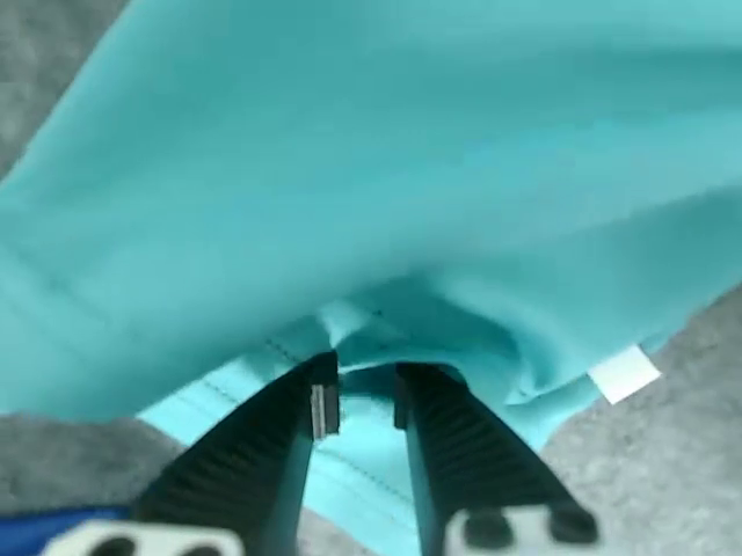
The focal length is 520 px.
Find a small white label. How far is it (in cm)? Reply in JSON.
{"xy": [626, 373], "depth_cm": 13.5}
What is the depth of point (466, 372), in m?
0.129
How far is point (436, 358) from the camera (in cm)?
12.8
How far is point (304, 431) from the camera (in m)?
0.109
